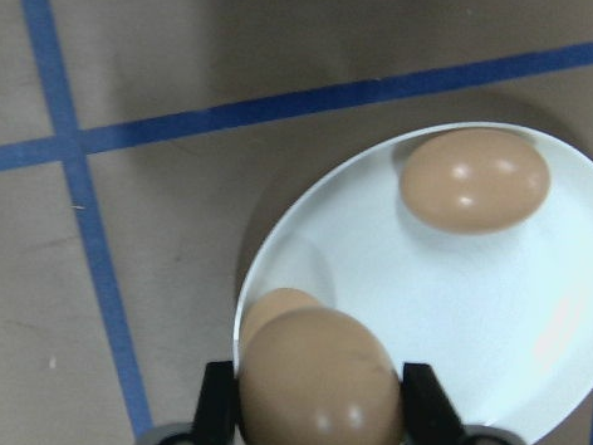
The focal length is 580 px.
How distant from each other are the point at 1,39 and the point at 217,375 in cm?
14.7

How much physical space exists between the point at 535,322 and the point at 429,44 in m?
0.148

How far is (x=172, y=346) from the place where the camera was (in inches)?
10.30

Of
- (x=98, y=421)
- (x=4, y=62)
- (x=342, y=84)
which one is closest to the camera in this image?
(x=4, y=62)

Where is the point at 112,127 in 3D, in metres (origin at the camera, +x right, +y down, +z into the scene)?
(-0.071, -0.037, 0.221)

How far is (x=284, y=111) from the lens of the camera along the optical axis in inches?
9.12

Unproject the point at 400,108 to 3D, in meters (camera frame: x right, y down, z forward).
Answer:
(0.042, -0.047, 0.241)

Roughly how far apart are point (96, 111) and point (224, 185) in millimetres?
58

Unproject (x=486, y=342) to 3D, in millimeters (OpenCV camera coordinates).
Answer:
(93, 59, 291)

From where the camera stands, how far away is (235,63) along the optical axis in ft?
0.725

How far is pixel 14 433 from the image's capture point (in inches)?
10.35

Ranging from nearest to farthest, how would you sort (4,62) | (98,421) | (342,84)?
(4,62), (342,84), (98,421)

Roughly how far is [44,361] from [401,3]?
0.212 m

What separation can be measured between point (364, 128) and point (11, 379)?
18.9 centimetres

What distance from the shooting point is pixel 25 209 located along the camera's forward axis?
0.226 m

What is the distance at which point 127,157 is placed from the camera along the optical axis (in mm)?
226

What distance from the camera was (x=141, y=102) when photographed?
0.219 metres

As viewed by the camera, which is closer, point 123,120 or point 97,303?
point 123,120

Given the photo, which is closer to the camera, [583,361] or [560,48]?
[560,48]

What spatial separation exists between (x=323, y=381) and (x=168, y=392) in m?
0.157

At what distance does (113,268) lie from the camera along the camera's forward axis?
0.795 feet

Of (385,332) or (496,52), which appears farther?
(385,332)

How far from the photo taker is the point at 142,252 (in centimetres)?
24.2
